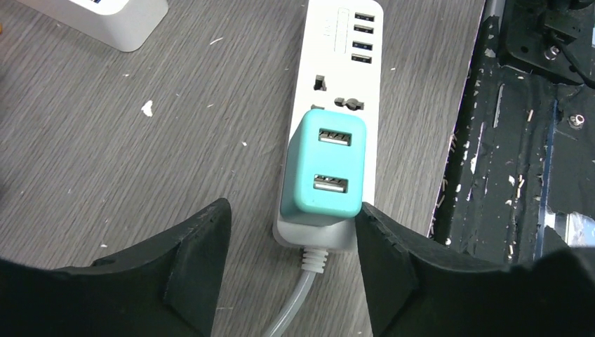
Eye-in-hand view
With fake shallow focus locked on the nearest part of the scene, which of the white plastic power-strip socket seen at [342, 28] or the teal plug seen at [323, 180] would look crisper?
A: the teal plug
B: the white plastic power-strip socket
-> A
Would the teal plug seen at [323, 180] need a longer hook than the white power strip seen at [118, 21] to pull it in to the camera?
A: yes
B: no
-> B
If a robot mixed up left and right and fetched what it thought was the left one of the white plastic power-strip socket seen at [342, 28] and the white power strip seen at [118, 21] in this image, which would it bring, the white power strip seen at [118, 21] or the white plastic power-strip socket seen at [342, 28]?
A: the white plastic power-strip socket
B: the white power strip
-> A
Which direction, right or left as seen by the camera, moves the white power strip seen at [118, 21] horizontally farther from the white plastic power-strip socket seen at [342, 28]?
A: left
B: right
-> A
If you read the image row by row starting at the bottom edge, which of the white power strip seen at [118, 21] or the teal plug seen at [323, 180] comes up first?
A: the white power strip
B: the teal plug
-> B
